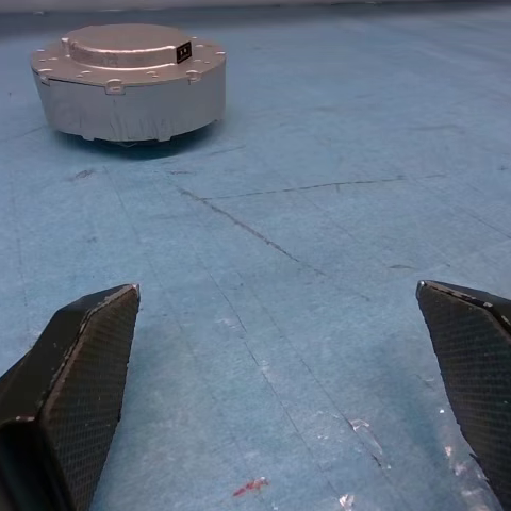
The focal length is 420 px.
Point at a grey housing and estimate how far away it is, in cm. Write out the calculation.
Pixel: (112, 82)
Endpoints: (36, 83), (225, 83)
Size in pixels = 225 − 36 = 189 px
Actual size ≈ 8.5 cm
Depth = focal length × actual size / size in pixels = 420 × 8.5 / 189 = 18.9 cm
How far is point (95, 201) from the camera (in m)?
0.17
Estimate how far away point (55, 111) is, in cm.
18.9
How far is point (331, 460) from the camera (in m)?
0.09
